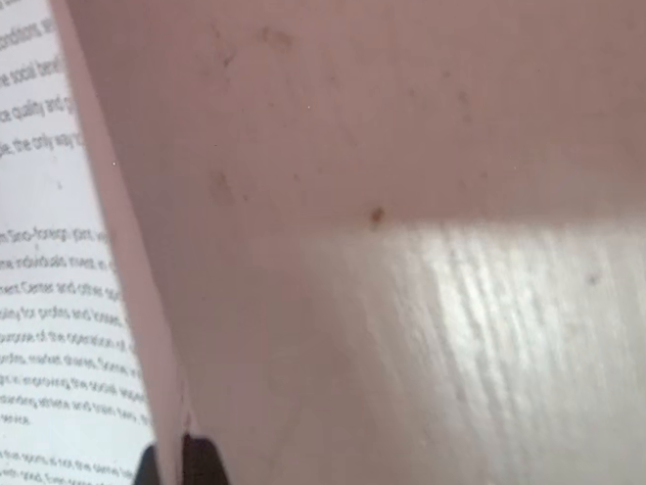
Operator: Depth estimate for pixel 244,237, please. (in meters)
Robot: 0.115 meters
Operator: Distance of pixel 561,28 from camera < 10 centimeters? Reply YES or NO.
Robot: YES
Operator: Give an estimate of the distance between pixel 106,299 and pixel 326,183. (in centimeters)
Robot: 5.9 centimeters
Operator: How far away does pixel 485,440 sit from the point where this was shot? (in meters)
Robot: 0.120 meters
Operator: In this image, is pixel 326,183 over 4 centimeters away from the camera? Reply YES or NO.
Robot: YES
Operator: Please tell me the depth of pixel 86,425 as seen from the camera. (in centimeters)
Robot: 16.1 centimeters
